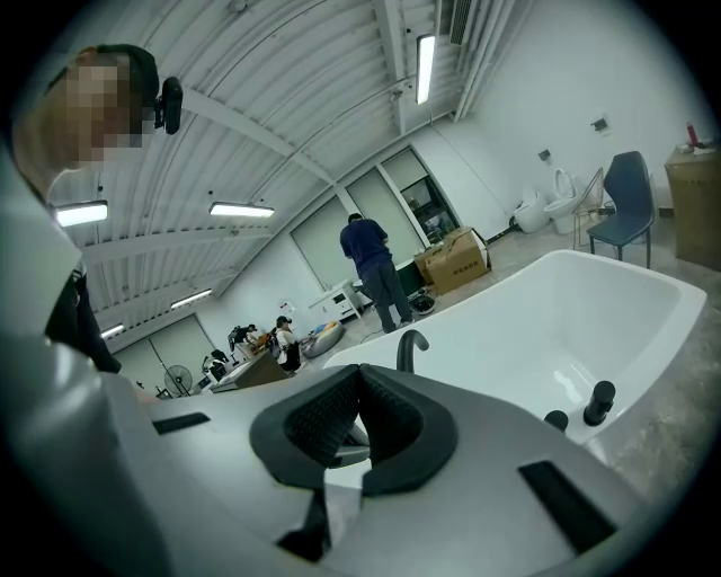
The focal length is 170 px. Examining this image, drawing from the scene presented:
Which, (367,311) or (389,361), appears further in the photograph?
(367,311)

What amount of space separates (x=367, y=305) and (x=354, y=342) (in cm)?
128.3

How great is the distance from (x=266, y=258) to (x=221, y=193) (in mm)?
2276

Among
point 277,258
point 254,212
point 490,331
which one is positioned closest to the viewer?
point 490,331

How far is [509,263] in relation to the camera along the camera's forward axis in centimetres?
181.8

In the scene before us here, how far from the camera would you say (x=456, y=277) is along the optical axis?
2.108 meters

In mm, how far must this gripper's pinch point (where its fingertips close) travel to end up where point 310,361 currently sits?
2989

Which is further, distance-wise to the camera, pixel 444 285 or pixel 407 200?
pixel 407 200

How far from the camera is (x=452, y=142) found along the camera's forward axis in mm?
2473

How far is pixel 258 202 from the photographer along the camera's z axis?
8.157ft

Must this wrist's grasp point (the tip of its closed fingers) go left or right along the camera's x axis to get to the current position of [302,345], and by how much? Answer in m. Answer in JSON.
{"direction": "left", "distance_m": 1.125}

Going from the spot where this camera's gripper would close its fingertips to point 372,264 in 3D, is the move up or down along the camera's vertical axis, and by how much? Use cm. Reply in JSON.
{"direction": "up", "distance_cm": 26.2}

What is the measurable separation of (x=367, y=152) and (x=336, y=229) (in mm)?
1664

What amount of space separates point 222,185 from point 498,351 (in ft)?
10.361

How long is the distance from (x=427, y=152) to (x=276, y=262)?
4051 mm

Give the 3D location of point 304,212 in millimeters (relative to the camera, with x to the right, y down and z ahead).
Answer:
(-1328, -1600, 3525)

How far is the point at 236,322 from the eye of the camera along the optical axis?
460.2 cm

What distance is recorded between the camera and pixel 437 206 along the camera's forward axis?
10.188 feet

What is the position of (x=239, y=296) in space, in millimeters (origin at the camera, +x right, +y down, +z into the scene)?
(-3698, 376, 4392)

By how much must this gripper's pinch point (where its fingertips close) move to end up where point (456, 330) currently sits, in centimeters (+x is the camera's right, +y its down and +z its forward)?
(47.5, 18.3, 68.3)

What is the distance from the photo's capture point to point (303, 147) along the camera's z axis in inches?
67.46

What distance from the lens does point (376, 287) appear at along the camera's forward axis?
5.920 ft

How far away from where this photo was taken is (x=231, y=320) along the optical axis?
4.562 m

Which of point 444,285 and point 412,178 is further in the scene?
point 412,178

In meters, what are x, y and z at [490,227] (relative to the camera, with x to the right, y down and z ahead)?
(2.432, -1.104, 2.769)

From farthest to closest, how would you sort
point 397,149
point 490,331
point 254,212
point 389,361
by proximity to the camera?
point 397,149 > point 254,212 > point 389,361 > point 490,331

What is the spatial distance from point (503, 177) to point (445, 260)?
2.361 meters
